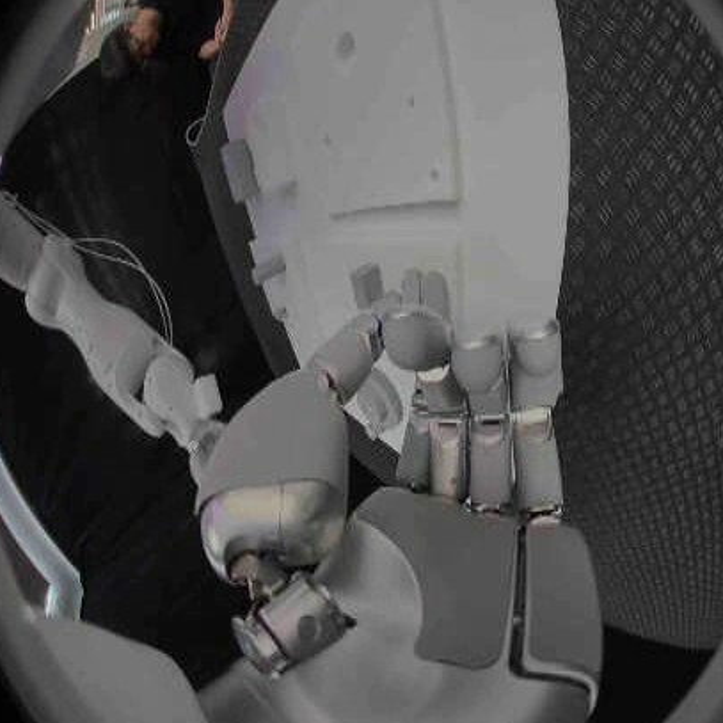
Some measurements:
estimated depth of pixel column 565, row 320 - 8.9 centimeters.
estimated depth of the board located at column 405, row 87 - 8.4 centimeters.
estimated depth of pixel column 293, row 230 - 23.0 centimeters.
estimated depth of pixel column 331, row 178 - 15.0 centimeters.
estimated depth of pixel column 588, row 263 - 7.1 centimeters.
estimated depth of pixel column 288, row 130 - 16.5 centimeters.
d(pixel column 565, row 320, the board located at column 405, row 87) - 12.0 centimeters.
